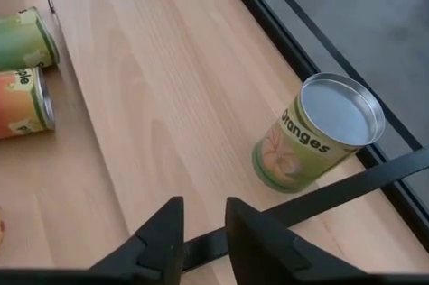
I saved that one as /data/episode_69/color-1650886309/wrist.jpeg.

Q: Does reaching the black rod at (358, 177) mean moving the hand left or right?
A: right
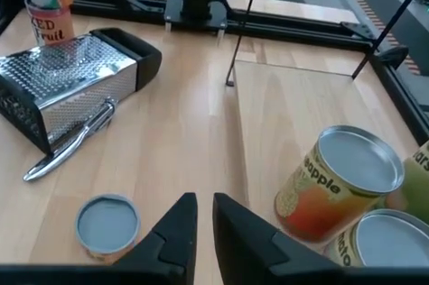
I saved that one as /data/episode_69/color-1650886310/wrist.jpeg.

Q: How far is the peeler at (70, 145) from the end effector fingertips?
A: ~31.0 cm
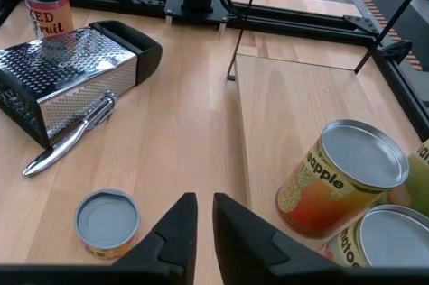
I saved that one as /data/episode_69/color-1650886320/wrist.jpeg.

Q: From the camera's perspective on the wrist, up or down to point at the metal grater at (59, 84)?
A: up
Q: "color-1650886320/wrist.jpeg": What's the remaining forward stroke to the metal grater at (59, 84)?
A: ~25.8 cm
